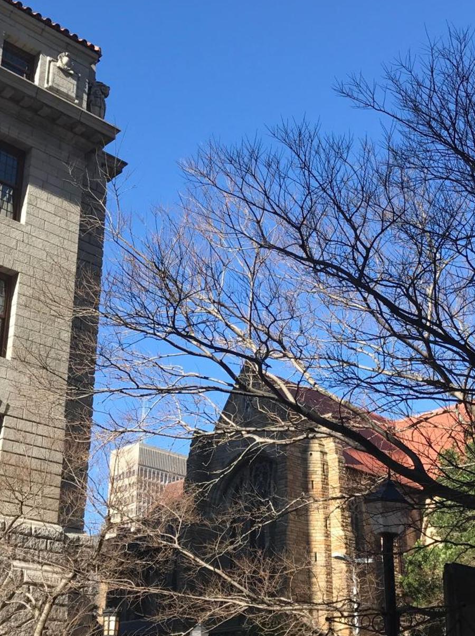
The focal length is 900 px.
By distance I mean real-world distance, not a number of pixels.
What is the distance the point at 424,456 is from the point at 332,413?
1.73m

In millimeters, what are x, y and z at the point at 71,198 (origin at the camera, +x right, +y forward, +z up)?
(-4303, 23301, 3077)

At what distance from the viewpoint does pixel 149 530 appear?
16632 millimetres

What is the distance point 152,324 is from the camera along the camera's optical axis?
13.3m

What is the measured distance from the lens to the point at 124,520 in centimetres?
1697

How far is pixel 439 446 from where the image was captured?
843 inches

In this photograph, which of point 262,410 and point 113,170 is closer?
point 262,410

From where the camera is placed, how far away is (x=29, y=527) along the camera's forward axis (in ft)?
61.9

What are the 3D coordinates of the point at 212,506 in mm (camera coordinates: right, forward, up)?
(-1132, 41160, -8784)

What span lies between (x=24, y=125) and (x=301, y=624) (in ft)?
45.4

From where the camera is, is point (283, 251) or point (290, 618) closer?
point (283, 251)

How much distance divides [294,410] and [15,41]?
50.6 ft

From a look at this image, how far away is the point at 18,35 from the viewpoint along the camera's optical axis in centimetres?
2344

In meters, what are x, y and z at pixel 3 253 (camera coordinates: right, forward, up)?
(-5.52, 21.06, 1.53)

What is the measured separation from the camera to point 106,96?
2520 centimetres

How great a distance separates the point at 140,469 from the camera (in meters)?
36.9

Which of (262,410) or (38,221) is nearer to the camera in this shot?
(262,410)

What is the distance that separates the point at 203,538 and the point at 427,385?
1215 inches

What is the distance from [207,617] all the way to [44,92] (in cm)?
1349

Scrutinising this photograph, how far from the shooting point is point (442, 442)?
24.7 metres

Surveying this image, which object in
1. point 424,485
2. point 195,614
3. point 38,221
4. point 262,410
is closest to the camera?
point 424,485

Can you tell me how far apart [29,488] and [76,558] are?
350 cm

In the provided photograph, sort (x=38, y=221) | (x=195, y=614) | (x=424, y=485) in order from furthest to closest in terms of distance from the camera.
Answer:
1. (x=38, y=221)
2. (x=195, y=614)
3. (x=424, y=485)
